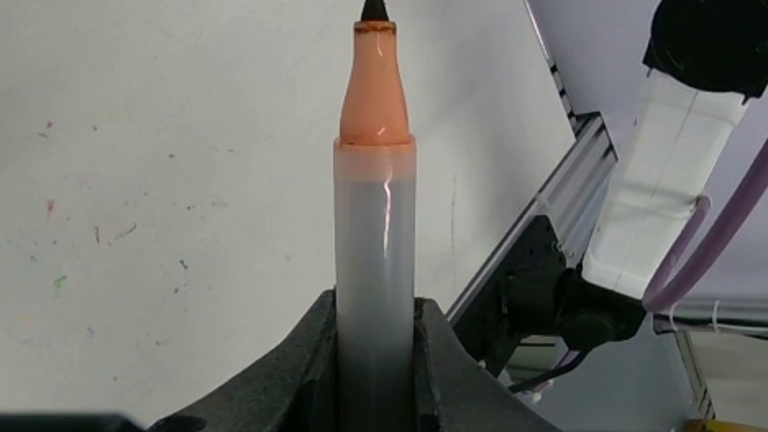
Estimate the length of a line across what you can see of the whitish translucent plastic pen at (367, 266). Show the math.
True size ≈ 1.4 cm
Opposite edges: (335, 266), (414, 266)
Apparent size = 414 - 335 = 79 px
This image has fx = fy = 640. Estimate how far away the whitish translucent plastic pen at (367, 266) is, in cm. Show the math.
Depth = focal length * true size / apparent size = 640 * 1.4 / 79 = 11.3 cm
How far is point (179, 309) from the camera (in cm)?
37.5
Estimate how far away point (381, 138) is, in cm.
10.6
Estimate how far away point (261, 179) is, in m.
0.421
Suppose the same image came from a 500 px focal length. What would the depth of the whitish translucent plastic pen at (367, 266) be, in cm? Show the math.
Depth = focal length * true size / apparent size = 500 * 1.4 / 79 = 8.9 cm
